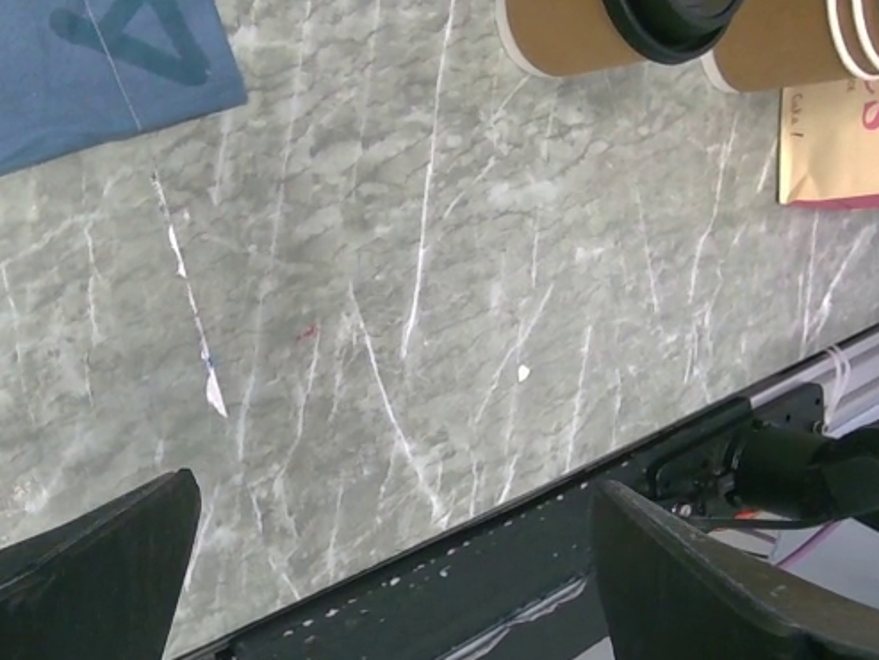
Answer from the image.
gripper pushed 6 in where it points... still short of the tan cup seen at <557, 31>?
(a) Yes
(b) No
(a) Yes
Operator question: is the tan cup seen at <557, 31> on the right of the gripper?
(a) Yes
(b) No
(a) Yes
